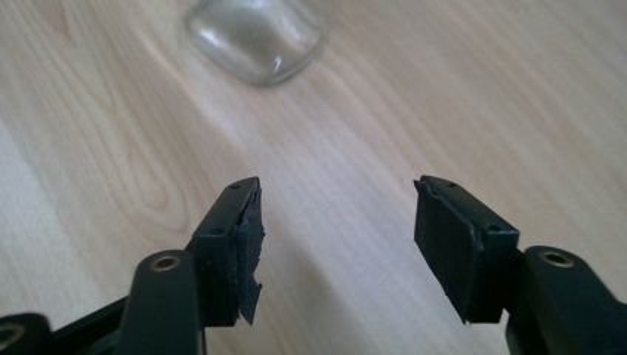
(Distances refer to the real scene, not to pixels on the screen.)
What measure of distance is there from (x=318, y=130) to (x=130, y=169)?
0.298ft

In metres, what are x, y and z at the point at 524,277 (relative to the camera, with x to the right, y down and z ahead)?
(0.043, 0.020, 0.065)

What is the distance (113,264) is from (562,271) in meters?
0.142

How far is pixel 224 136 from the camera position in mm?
156

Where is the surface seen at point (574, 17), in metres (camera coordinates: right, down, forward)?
(0.228, -0.140, 0.279)

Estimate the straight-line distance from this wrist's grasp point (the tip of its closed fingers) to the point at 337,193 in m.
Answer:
0.047

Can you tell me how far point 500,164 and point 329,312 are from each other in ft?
0.443

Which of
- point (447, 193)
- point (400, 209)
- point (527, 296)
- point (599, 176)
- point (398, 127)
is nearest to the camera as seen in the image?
point (527, 296)

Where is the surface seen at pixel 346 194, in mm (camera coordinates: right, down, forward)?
(17, 9, 160)

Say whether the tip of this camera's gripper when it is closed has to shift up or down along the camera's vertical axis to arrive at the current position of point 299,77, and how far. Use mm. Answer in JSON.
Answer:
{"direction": "up", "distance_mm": 63}

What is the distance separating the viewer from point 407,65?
20.6 centimetres

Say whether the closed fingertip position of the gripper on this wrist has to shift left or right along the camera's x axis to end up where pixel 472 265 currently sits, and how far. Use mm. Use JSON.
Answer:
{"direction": "right", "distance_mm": 26}

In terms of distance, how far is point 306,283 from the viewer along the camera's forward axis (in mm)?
139

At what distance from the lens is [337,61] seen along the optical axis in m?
0.193

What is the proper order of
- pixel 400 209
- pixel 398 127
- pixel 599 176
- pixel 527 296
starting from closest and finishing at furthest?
1. pixel 527 296
2. pixel 400 209
3. pixel 398 127
4. pixel 599 176

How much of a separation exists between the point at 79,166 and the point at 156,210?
0.124ft

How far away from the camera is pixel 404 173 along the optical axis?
0.173 metres

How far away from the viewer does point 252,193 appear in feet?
0.307

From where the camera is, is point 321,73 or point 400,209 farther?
point 321,73

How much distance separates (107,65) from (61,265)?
9.5 cm

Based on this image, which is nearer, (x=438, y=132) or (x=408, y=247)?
(x=408, y=247)

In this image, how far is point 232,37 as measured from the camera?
0.178 m

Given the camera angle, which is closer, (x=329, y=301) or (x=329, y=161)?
(x=329, y=301)

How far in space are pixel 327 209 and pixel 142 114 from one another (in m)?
0.098

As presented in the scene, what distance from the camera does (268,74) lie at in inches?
6.89

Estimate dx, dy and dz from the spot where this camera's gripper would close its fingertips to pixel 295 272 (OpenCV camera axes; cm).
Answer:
(-1.7, 3.5, 2.7)

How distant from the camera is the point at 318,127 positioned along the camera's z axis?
172mm
